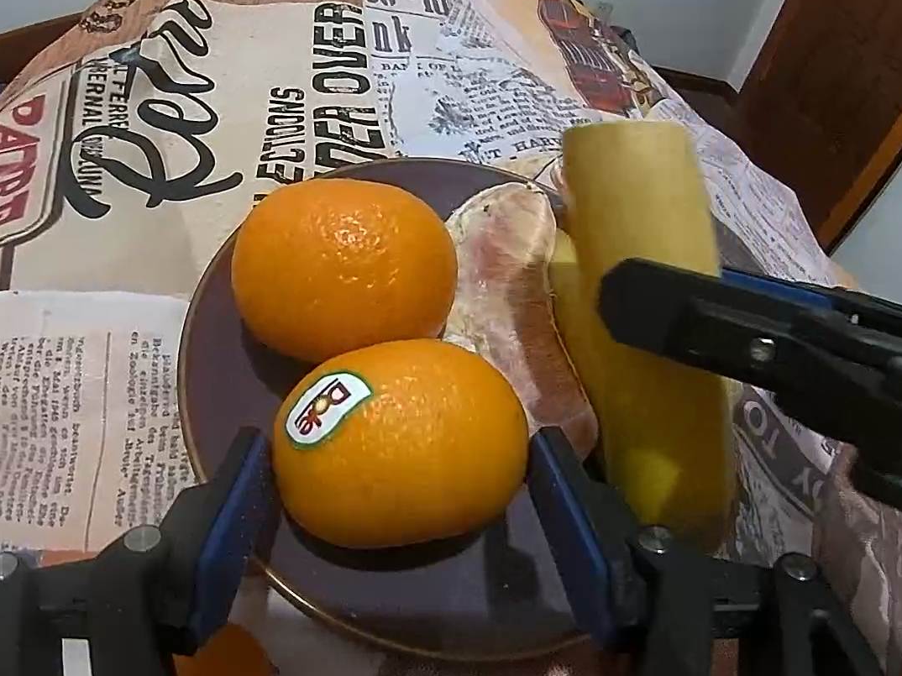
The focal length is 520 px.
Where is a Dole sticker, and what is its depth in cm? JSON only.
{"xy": [338, 392], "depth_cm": 10.6}
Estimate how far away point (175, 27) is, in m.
0.317
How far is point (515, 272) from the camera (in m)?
0.171
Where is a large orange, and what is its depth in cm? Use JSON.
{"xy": [338, 263], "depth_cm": 12.6}
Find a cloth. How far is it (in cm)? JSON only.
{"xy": [273, 55], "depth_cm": 34.4}
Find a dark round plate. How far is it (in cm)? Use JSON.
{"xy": [478, 596], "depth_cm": 12.8}
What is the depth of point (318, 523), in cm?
10.1
